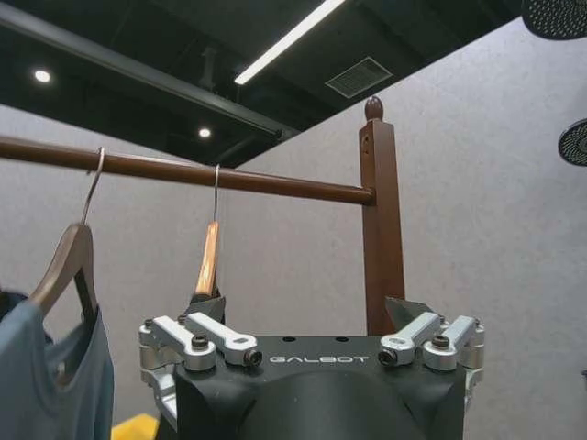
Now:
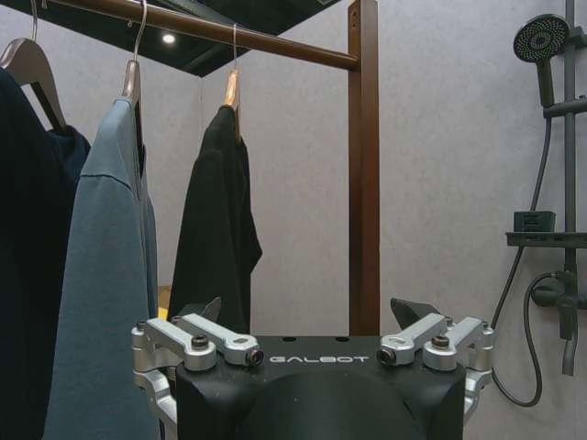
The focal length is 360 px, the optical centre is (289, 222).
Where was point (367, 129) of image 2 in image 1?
[389, 279]
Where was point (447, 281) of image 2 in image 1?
[507, 422]
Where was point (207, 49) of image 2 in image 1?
[240, 141]
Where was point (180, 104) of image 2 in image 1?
[206, 197]
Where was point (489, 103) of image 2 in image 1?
[534, 205]
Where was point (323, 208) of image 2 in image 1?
[350, 314]
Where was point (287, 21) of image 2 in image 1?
[314, 114]
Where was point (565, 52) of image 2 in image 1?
out of view
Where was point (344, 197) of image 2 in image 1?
hidden
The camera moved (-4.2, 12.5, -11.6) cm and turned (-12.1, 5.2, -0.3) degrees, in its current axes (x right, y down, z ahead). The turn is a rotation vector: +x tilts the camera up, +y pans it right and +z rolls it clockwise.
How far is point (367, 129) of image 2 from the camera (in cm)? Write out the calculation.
In image 1: (389, 279)
Lens distortion: small
Without the rotation = (389, 279) rotated by (12.1, -5.2, 0.3) degrees = (354, 202)
Disparity in y = 202 - 129 = 73 px
Pixels from centre = 202 - 222 = -20 px
Depth = (focal length * move down - pixels from centre * move ahead) / disparity = (360 * 12.5 - (-20) * (-11.6)) / 73 = (4500 - 232) / 73 = 4268 / 73 = 58.5 cm
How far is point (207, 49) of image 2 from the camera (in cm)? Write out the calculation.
In image 1: (240, 141)
Lens distortion: small
Without the rotation = (240, 141) rotated by (12.1, -5.2, 0.3) degrees = (202, 53)
Disparity in x = 202 - 207 = -5 px, too small to triangulate
Estimated depth ≈ 493.4 cm
